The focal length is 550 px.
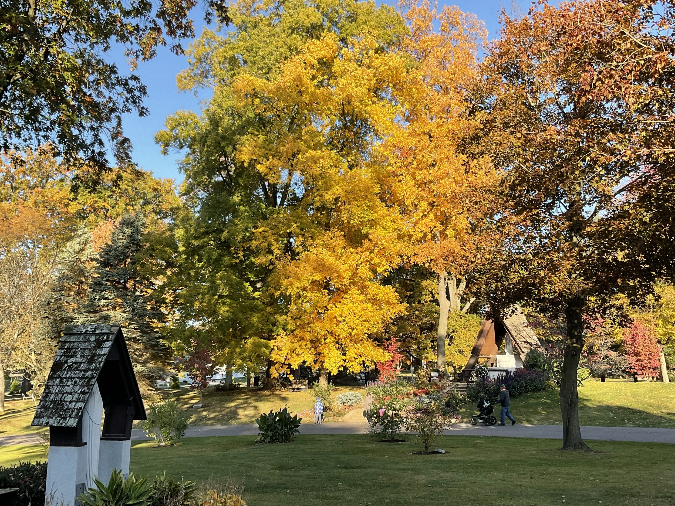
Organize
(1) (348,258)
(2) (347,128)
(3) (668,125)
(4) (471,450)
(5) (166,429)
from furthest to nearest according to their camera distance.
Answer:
(2) (347,128) > (1) (348,258) > (5) (166,429) > (4) (471,450) > (3) (668,125)

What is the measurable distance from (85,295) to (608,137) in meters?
31.7

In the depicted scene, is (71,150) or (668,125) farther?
(71,150)

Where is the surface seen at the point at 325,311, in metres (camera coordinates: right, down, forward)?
(-0.58, 2.80, 26.59)

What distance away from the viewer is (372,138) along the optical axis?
104 ft

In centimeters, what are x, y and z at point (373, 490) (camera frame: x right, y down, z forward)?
(66, 441, 1025)

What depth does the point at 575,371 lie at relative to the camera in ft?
51.4

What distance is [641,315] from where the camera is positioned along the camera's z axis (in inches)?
1426

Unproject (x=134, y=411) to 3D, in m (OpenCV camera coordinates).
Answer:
(-2.97, 2.32, 8.08)

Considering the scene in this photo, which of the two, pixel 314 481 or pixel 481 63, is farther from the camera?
pixel 481 63

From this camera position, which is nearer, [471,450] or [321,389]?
[471,450]

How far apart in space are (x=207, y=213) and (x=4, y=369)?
2511cm

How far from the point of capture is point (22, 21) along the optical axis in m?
9.88

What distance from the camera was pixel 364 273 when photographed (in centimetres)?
2547

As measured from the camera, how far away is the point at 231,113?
2992 cm

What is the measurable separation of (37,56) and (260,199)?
20.7 meters

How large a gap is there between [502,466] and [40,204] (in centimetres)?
4289

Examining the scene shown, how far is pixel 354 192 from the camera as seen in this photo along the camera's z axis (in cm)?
2619

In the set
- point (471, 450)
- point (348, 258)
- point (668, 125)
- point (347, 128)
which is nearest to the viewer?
point (668, 125)

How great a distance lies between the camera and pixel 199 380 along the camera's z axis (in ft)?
122

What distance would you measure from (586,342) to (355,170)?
22294 mm

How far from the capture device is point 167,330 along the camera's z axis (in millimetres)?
29812

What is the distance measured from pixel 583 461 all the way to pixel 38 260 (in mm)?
35277
